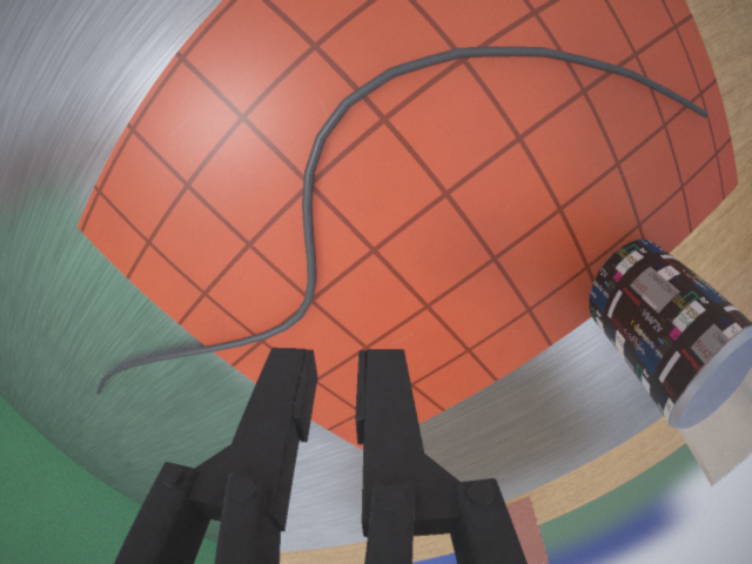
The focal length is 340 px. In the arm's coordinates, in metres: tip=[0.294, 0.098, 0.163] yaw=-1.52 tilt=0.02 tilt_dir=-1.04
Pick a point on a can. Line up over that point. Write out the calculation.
Can: pixel (671, 330)
Where the gripper would land: (352, 221)
Error right in the image ≈ 0.162 m
Error up in the image ≈ -0.023 m
Image right, in the arm's axes = (cos(yaw), sin(yaw)) = (cos(-1.52), sin(-1.52)) = (0.051, -0.999)
Image up, in the arm's axes = (-sin(yaw), cos(yaw)) = (0.999, 0.051)
Move = error right × image right + error up × image up = 0.162 × (0.051, -0.999) + (-0.023) × (0.999, 0.051) = (-0.015, -0.163) m
Target = tip + move = (0.294, 0.098) + (-0.015, -0.163) = (0.279, -0.065) m
Distance to move = √((-0.015)² + (-0.163)²) = 0.164 m
Already lined up (within 0.02 m)? 0.164 ≥ 0.02, so no
